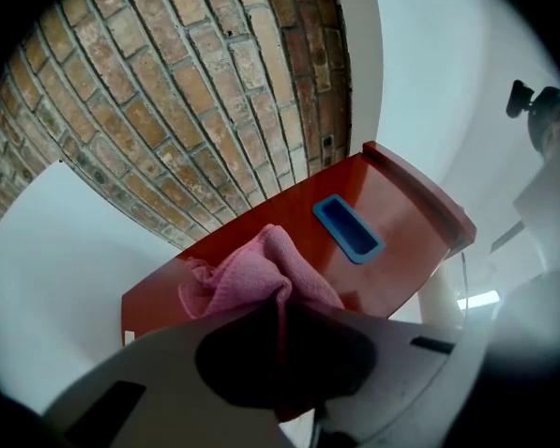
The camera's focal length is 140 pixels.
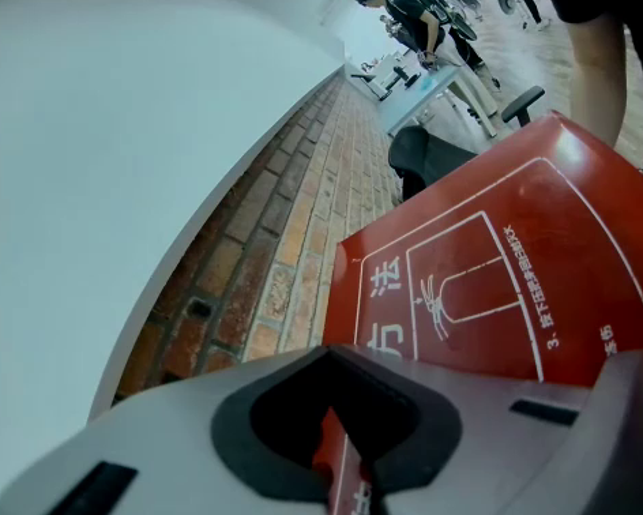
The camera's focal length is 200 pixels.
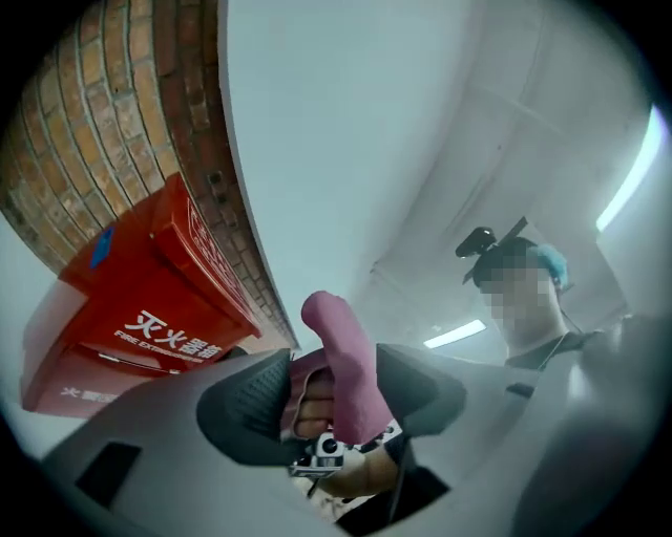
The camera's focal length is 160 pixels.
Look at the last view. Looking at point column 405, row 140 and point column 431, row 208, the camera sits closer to point column 405, row 140.
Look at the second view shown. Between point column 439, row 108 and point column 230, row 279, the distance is 294.8 cm.
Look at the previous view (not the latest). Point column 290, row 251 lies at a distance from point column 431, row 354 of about 37.8 cm.
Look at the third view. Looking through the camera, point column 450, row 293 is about 198.3 cm away.
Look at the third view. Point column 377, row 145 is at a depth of 59.7 cm.
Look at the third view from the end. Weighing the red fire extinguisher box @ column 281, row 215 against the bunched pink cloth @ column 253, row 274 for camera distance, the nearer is the bunched pink cloth.
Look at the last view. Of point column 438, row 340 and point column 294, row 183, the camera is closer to point column 294, row 183.
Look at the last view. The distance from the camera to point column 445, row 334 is 200.6 cm.
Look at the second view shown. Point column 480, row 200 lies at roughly 10.7 cm from the camera.
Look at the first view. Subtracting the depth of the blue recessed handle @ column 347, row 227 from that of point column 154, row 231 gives 22.0 cm.
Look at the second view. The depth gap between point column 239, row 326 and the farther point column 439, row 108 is 161.7 cm.
